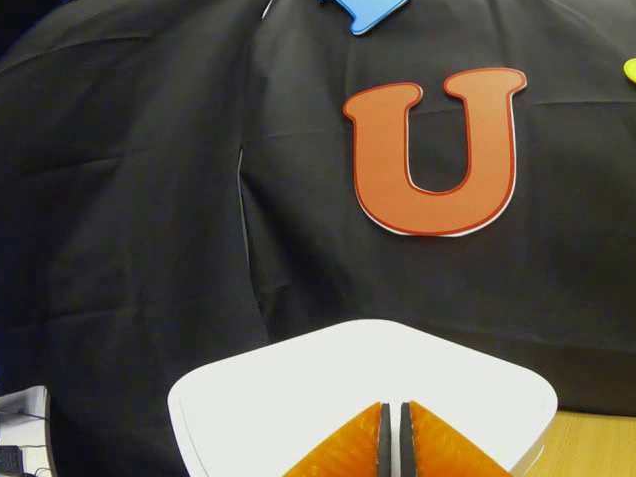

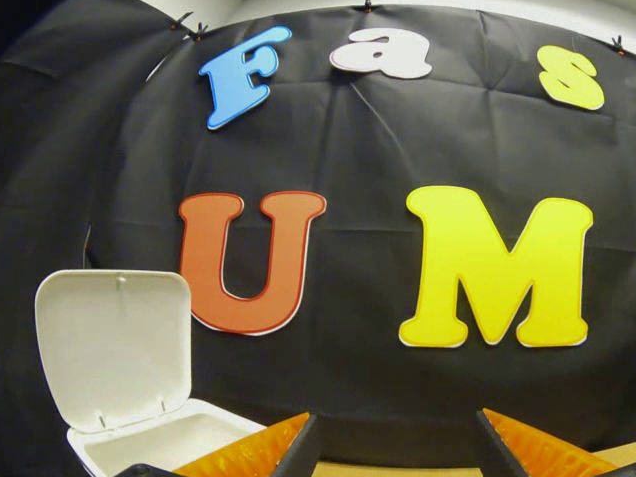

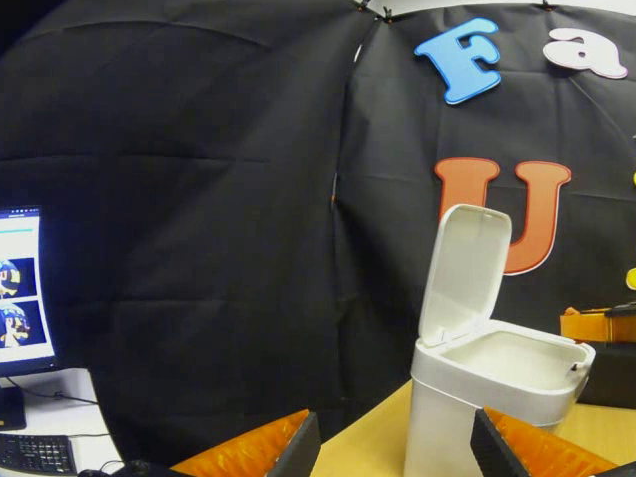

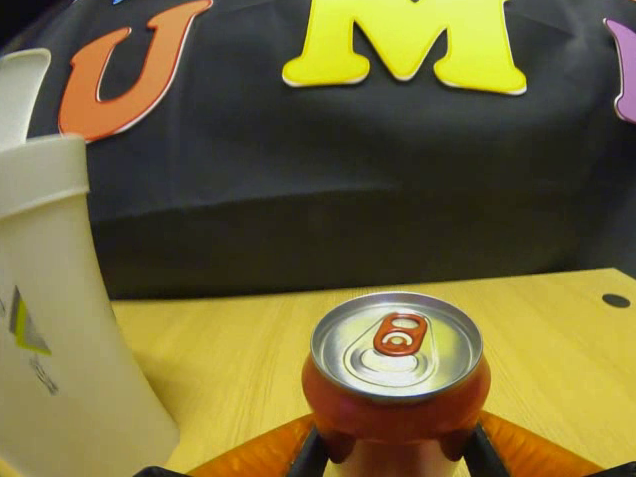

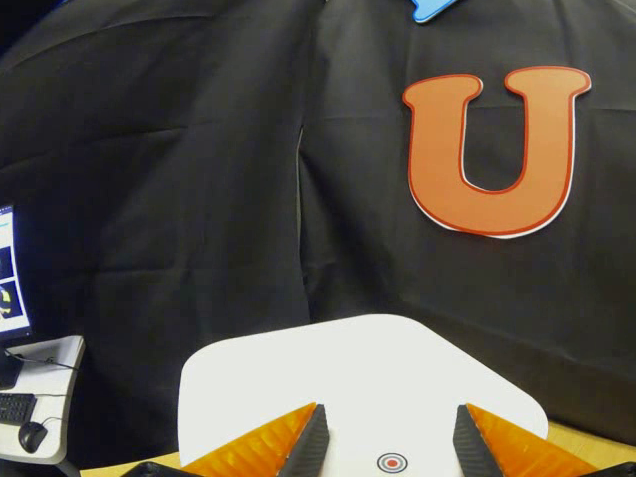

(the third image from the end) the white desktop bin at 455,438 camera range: 10 inches
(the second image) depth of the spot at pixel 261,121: 26 inches
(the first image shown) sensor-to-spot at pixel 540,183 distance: 13 inches
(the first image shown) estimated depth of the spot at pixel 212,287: 26 inches
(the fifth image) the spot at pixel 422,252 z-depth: 21 inches
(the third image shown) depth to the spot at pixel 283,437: 4 inches
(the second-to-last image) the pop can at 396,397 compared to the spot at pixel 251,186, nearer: The pop can at 396,397
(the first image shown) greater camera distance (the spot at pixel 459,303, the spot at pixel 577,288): The spot at pixel 459,303
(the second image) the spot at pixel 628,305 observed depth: 14 inches
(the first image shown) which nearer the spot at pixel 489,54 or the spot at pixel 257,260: The spot at pixel 489,54
